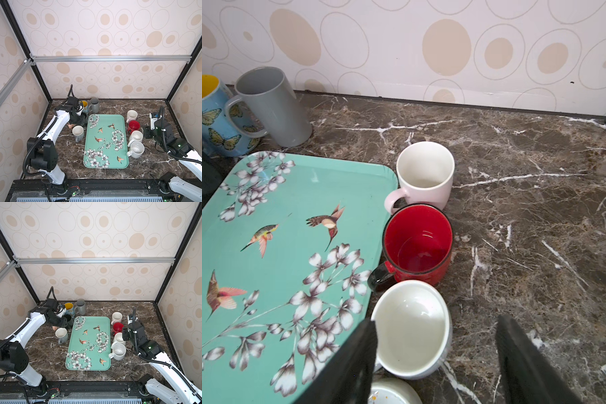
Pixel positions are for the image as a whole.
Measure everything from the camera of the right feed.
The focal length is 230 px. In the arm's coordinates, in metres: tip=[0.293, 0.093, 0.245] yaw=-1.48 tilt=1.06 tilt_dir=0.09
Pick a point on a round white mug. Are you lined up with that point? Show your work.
Round white mug: pixel (411, 328)
Spot straight below the gripper: (436, 350)
Error right in the picture ≈ -0.026 m
Error up in the picture ≈ 0.018 m
Picture right, in the arm's axes = (cos(yaw), sin(yaw)) = (cos(-1.48), sin(-1.48)) = (0.091, -0.996)
Picture up, in the arm's axes = (-sin(yaw), cos(yaw)) = (0.996, 0.091)
Move = error right × picture right + error up × picture up = -0.026 × (0.091, -0.996) + 0.018 × (0.996, 0.091) = (0.016, 0.028) m
New position = tip + move = (0.293, 0.093) + (0.016, 0.028) = (0.309, 0.121) m
Length of the move = √(0.016² + 0.028²) = 0.032 m
Lined up (within 0.02 m)? 0.032 ≥ 0.02, so no
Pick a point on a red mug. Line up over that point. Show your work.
Red mug: pixel (417, 241)
Spot straight below the gripper: (436, 350)
Error right in the picture ≈ -0.028 m
Error up in the picture ≈ 0.132 m
Picture right, in the arm's axes = (cos(yaw), sin(yaw)) = (cos(-1.48), sin(-1.48)) = (0.091, -0.996)
Picture up, in the arm's axes = (-sin(yaw), cos(yaw)) = (0.996, 0.091)
Move = error right × picture right + error up × picture up = -0.028 × (0.091, -0.996) + 0.132 × (0.996, 0.091) = (0.129, 0.040) m
New position = tip + move = (0.293, 0.093) + (0.129, 0.040) = (0.422, 0.133) m
Length of the move = √(0.129² + 0.040²) = 0.135 m
Already lined up (within 0.02 m)? 0.135 ≥ 0.02, so no
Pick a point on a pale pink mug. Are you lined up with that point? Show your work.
Pale pink mug: pixel (425, 174)
Spot straight below the gripper: (436, 350)
Error right in the picture ≈ -0.018 m
Error up in the picture ≈ 0.222 m
Picture right, in the arm's axes = (cos(yaw), sin(yaw)) = (cos(-1.48), sin(-1.48)) = (0.091, -0.996)
Picture up, in the arm's axes = (-sin(yaw), cos(yaw)) = (0.996, 0.091)
Move = error right × picture right + error up × picture up = -0.018 × (0.091, -0.996) + 0.222 × (0.996, 0.091) = (0.219, 0.038) m
New position = tip + move = (0.293, 0.093) + (0.219, 0.038) = (0.512, 0.131) m
Length of the move = √(0.219² + 0.038²) = 0.222 m
Lined up (within 0.02 m)? 0.222 ≥ 0.02, so no
